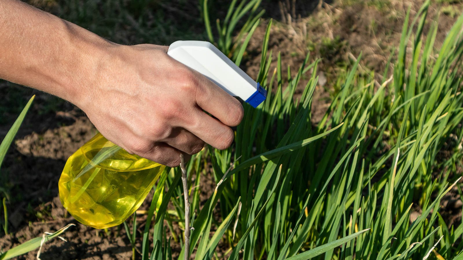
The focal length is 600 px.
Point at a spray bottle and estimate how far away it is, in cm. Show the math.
Location: (134, 176)
Opposite edges: (71, 214), (230, 61)
Apparent size = sqrt((230 - 71)^2 + (214 - 61)^2) = 221 px
Physical size ≈ 21.3 cm
Depth = focal length * physical size / apparent size = 600 * 21.3 / 221 = 57.8 cm
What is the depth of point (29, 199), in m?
0.71
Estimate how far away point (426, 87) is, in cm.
73.8
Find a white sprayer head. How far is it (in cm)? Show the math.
Location: (218, 69)
Opposite edges: (173, 42), (264, 99)
Apparent size = sqrt((264 - 173)^2 + (99 - 42)^2) = 107 px
Physical size ≈ 8.2 cm
Depth = focal length * physical size / apparent size = 600 * 8.2 / 107 = 46.0 cm
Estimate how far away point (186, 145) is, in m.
0.49
